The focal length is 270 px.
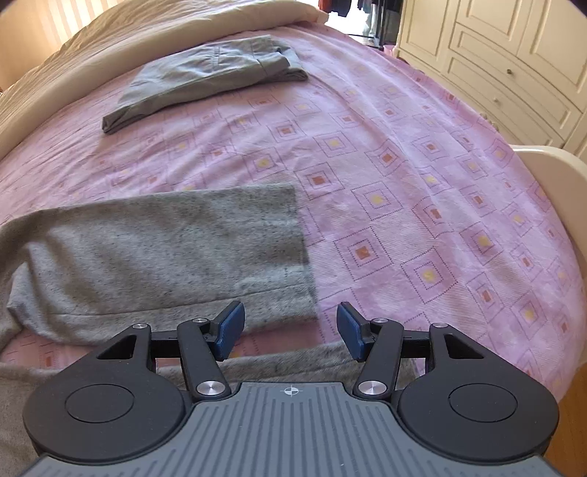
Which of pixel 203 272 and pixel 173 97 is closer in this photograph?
pixel 203 272

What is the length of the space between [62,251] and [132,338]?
9.50 inches

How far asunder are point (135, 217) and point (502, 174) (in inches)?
16.95

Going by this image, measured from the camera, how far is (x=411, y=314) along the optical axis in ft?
0.606

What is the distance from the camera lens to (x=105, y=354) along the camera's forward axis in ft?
0.218

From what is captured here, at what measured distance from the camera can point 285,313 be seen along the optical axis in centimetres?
18.5

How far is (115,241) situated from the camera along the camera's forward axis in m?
0.226

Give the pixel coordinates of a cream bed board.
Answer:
[550, 165]

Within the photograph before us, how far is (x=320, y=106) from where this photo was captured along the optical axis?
1.073ft

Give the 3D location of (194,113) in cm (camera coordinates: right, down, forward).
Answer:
(-13.5, -18.5, 33.7)

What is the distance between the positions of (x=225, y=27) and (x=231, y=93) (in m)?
0.366

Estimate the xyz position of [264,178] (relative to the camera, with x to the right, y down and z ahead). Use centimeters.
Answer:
(-2.6, -6.6, 26.1)

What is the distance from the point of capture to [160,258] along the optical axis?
0.215m

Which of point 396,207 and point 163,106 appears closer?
point 396,207

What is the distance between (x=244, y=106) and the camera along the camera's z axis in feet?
1.096

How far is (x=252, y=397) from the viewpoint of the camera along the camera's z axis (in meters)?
0.054

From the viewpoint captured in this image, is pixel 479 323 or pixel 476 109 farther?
pixel 476 109

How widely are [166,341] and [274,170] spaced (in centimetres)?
21.2
